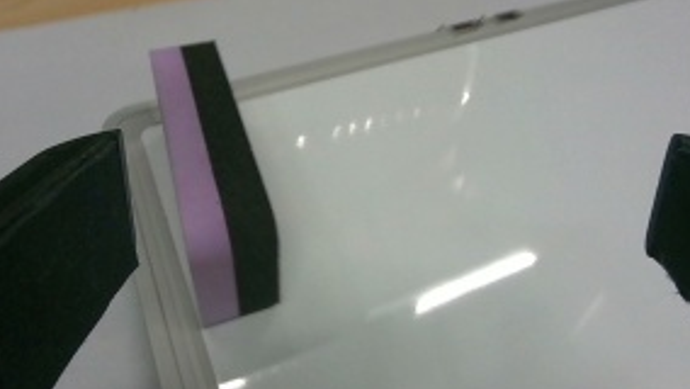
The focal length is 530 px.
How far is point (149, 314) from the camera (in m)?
0.186
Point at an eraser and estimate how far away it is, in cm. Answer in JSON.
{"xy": [217, 178], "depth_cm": 16.8}
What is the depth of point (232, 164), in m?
0.173
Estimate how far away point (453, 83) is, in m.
0.291
